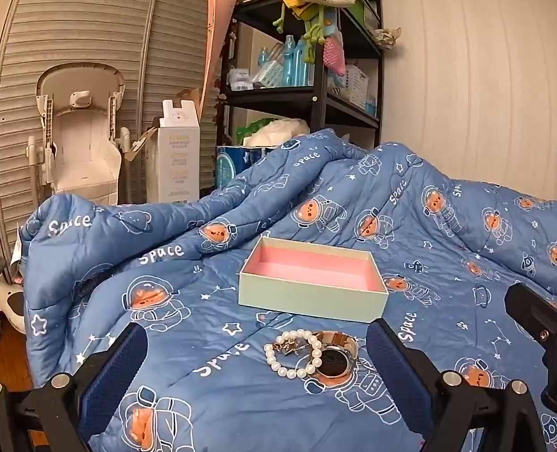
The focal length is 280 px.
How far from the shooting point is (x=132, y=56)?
1.201 meters

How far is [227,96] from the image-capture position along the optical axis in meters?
1.072

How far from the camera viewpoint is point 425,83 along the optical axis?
125.7 centimetres

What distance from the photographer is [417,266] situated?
54.2cm

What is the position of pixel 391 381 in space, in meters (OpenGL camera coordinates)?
(0.041, -0.053, -0.079)

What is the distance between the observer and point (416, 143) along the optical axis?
1.385m

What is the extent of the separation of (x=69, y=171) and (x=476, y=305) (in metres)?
1.545

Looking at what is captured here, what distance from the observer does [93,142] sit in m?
1.135

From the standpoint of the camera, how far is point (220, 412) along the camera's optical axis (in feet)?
0.606

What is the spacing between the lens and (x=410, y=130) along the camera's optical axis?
1387mm

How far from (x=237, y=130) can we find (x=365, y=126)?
92.2 centimetres

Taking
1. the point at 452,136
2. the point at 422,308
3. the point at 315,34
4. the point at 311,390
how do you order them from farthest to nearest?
1. the point at 452,136
2. the point at 315,34
3. the point at 422,308
4. the point at 311,390

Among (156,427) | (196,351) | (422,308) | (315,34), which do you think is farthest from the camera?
(315,34)

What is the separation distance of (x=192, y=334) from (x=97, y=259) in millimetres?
171

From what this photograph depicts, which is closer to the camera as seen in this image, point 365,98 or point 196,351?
point 196,351

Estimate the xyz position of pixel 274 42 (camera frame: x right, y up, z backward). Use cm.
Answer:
(-0.1, 143.0, -179.8)

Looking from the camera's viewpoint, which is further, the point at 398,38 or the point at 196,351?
the point at 398,38

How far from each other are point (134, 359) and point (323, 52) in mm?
960

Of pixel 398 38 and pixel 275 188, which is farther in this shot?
pixel 398 38

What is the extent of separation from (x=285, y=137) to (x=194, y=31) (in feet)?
4.311

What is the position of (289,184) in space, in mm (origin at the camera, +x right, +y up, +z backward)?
(24, 88, -584)

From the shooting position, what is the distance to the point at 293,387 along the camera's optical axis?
226 millimetres

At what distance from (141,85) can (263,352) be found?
63.91 inches
